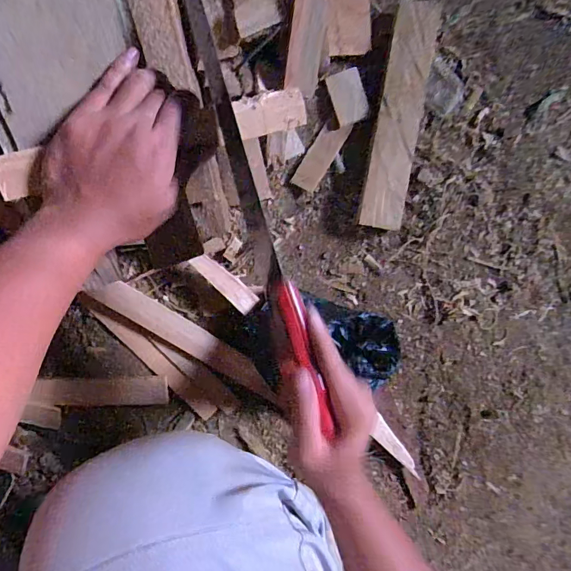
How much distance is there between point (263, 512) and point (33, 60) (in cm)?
37.7

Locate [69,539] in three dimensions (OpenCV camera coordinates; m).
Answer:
(-0.113, 0.133, 0.203)

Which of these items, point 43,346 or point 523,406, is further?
point 523,406

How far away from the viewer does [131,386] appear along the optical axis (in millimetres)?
538

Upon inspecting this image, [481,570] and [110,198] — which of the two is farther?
[481,570]

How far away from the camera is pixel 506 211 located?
51.9 centimetres

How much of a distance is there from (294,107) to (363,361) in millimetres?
301

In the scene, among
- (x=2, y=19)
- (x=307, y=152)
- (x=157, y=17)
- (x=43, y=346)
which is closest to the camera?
(x=43, y=346)

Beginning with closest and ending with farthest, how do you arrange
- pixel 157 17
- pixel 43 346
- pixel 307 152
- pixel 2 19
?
1. pixel 43 346
2. pixel 2 19
3. pixel 157 17
4. pixel 307 152

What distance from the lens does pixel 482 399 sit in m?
0.55

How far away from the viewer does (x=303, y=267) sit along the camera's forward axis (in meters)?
0.52

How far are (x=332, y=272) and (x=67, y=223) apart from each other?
1.043 ft

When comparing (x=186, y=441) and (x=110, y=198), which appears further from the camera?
(x=110, y=198)

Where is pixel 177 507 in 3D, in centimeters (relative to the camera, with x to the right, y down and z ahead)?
(-6.0, 12.2, 21.8)

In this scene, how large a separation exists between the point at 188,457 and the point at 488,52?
1.780 ft

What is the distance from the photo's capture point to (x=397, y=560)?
375 mm

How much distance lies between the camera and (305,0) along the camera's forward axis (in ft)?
1.40

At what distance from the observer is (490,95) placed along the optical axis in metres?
0.51

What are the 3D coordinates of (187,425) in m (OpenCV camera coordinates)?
(-0.134, 0.191, 0.545)

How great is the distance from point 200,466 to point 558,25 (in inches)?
23.51

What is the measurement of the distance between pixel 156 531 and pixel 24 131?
320 millimetres

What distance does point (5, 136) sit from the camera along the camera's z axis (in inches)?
12.92

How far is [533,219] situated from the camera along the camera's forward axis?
0.52 metres
